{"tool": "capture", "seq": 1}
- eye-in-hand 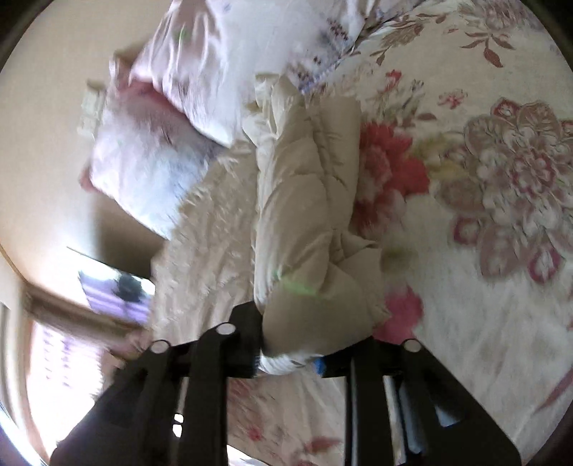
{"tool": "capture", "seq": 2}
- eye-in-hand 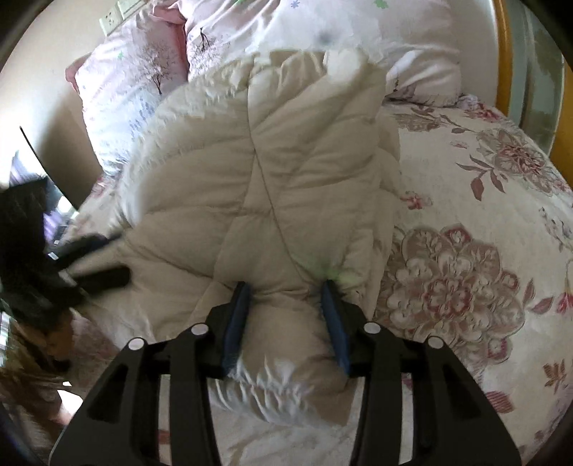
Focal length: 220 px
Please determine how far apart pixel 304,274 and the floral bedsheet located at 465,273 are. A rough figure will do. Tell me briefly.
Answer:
Somewhere around 13 centimetres.
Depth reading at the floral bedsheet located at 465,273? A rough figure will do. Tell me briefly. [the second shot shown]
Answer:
I'd say 12 centimetres.
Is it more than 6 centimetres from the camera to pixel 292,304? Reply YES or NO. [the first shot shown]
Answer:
YES
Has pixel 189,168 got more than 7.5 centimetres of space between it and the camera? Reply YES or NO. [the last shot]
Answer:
YES
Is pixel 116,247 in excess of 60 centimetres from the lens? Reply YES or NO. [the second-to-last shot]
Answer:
YES
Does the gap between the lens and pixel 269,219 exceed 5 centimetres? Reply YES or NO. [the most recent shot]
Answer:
YES
